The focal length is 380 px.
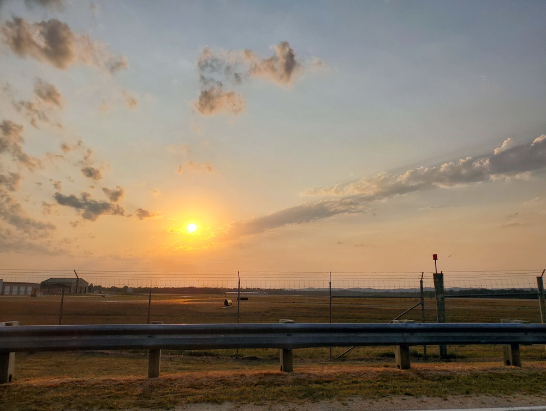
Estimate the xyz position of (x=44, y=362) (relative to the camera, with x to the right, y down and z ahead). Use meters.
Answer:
(-6.08, 4.16, 10.20)

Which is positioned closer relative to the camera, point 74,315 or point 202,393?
point 202,393

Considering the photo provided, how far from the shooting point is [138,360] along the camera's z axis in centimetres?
1105

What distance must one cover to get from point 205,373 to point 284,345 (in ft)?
5.36

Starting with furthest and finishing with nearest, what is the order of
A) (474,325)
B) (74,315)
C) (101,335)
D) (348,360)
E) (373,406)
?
(74,315), (348,360), (474,325), (101,335), (373,406)

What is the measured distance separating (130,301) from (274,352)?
1936 inches

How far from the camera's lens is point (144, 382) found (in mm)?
6023

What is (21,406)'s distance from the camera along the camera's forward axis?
4.91m

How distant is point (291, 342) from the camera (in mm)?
6426

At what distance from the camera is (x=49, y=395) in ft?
17.5

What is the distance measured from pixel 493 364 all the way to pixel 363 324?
129 inches

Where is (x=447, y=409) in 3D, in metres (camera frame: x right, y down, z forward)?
(2.23, 2.60, 4.90)

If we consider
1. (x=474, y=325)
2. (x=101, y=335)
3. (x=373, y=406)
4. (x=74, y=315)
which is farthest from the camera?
(x=74, y=315)

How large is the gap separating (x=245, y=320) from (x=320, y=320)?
5.74 m

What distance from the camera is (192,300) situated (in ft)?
206

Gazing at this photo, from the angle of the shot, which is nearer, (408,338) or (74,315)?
(408,338)

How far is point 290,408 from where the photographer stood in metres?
4.95

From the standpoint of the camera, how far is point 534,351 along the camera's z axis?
42.6ft

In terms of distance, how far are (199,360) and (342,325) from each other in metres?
6.35

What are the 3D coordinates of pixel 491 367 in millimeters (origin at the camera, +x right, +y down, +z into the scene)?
(4177, 3090, 7336)

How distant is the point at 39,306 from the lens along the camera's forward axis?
39594 mm

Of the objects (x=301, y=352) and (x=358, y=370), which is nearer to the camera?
(x=358, y=370)

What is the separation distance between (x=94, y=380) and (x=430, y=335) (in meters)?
5.80
